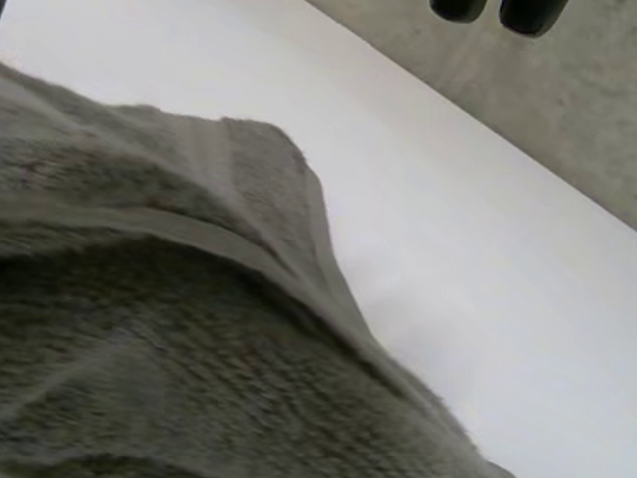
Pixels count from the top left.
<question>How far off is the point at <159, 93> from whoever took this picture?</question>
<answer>Roughly 48.6 centimeters.</answer>
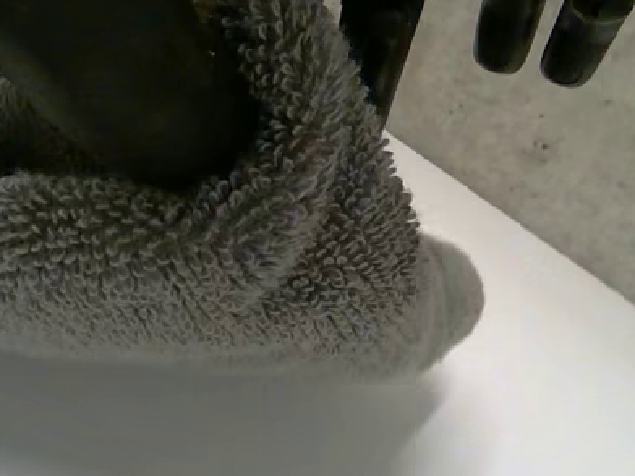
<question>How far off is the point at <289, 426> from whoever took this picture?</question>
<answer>Roughly 34.9 centimeters.</answer>
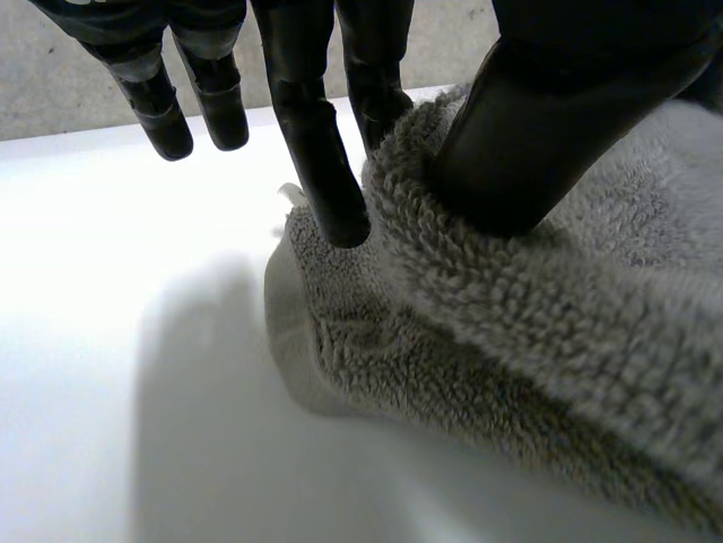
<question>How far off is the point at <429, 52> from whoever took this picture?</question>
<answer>Roughly 73.5 centimeters.</answer>
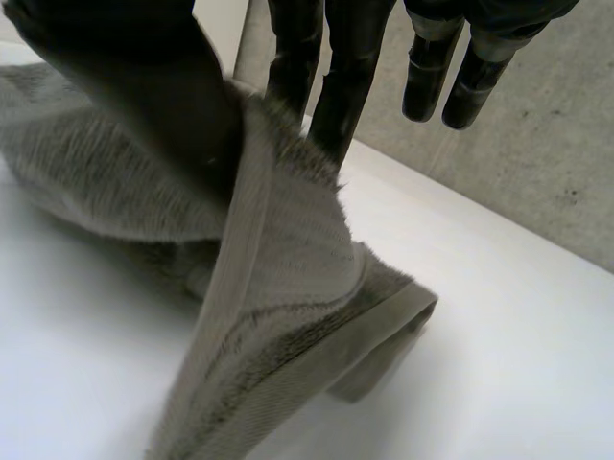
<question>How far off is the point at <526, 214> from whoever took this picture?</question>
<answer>Roughly 58.3 centimeters.</answer>
